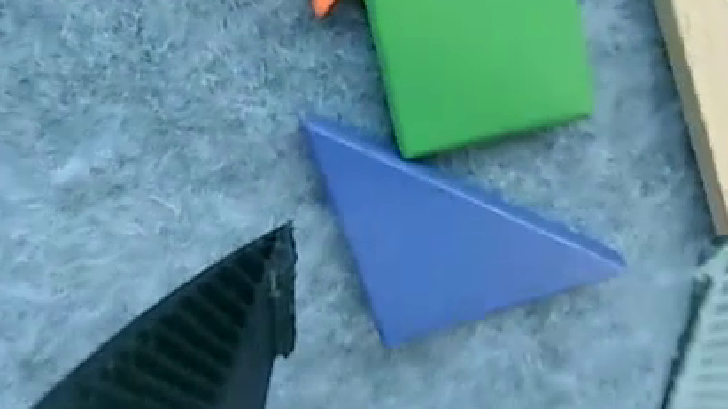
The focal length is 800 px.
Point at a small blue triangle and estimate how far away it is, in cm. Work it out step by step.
Position in the image: (447, 255)
Edge pixels: (392, 345), (466, 186)
Size in the image = √((466 - 392)² + (345 - 186)²) = 175 px
Actual size ≈ 3.3 cm
Distance = focal length · actual size / size in the image = 800 · 3.3 / 175 = 15.1 cm
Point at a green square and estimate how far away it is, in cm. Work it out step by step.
Position in the image: (475, 15)
Edge pixels: (380, 61), (578, 15)
Size in the image = √((578 - 380)² + (61 - 15)²) = 203 px
Actual size ≈ 3.4 cm
Distance = focal length · actual size / size in the image = 800 · 3.4 / 203 = 13.4 cm
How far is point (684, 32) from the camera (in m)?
0.14
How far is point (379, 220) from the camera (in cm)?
14.3
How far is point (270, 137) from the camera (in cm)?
14.9
